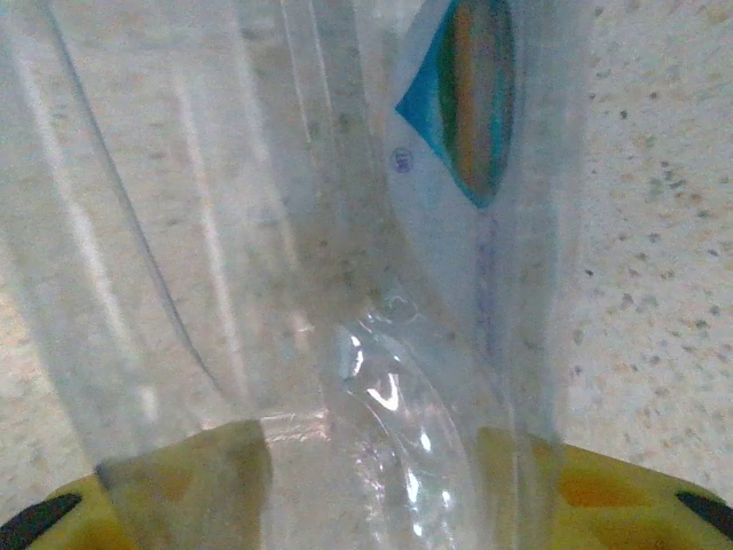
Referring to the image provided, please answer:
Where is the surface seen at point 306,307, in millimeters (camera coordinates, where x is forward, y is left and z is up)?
(113, 15, -7)

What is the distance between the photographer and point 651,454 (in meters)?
0.129

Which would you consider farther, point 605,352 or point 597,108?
point 605,352

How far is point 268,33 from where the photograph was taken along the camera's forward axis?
0.092 metres

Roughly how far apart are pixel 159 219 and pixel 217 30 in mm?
43

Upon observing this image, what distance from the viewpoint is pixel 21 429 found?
12.5cm

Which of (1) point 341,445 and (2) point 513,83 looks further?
(1) point 341,445

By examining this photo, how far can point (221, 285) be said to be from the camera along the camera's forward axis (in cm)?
11.0

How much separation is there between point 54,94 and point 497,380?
0.409 ft

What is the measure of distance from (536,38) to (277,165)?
0.061 metres

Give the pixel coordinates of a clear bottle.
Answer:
(344, 229)

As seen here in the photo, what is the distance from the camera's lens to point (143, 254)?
0.108 metres

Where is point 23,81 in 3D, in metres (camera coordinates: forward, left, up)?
(0.094, 0.073, 0.042)

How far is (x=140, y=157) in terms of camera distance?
100 mm

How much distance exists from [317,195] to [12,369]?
9.5 cm

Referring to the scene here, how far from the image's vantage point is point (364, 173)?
0.101 meters

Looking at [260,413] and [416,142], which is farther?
[260,413]

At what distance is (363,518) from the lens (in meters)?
0.137
